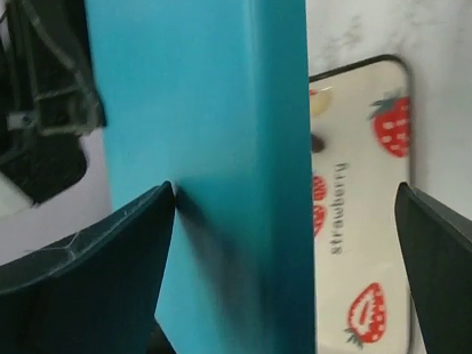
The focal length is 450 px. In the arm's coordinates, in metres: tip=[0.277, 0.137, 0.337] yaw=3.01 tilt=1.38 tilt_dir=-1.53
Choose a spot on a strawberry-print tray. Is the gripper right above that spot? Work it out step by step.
Strawberry-print tray: at (361, 105)
Where the gripper would land: (283, 194)
Offset right in the image ~ -0.156 m (measured parallel to the ground, though from here the point appears right of the landing spot)
Offset up in the image ~ 0.223 m
Image right, in the arm's axes = (cos(yaw), sin(yaw)) = (cos(3.01), sin(3.01)) = (-0.991, 0.131)
Image up, in the arm's axes = (-sin(yaw), cos(yaw)) = (-0.131, -0.991)
Move = offset right * image right + offset up * image up = -0.156 * (-0.991, 0.131) + 0.223 * (-0.131, -0.991) = (0.125, -0.241) m
Target = tip + move = (0.277, 0.137) + (0.125, -0.241) = (0.402, -0.104) m
Length of the move = sqrt(0.125**2 + (-0.241)**2) = 0.271 m
Lined up (within 0.02 m)? 0.271 >= 0.02, so no
